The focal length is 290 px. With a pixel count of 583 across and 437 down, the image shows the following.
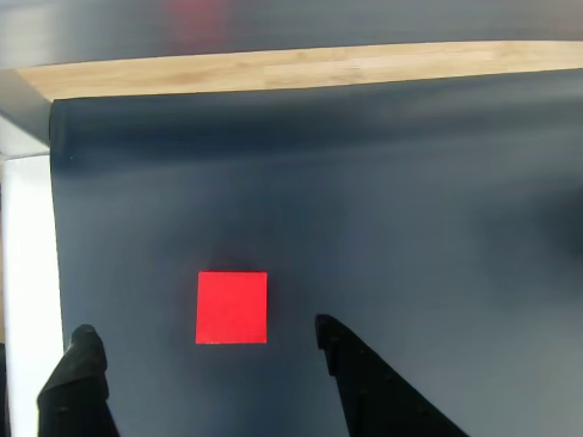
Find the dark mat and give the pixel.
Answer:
(429, 281)

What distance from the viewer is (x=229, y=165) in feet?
0.543

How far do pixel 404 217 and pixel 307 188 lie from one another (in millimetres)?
57

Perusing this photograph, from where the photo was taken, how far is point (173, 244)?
15.6cm

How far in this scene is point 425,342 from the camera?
0.164 metres

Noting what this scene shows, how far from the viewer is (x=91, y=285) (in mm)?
147

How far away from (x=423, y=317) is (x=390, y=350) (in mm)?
26

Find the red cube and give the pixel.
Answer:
(232,306)

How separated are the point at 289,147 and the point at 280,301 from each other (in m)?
0.087

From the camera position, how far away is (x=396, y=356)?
162 mm

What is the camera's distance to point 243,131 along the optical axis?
0.168 metres

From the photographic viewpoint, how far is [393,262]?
6.66 inches

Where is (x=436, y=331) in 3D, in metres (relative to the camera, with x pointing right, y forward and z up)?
(0.078, 0.166, -0.062)

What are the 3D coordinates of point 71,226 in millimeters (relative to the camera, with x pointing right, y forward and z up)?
(-121, 150, -4)

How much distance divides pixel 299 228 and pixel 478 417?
138 millimetres

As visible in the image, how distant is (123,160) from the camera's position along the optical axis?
15.8 centimetres
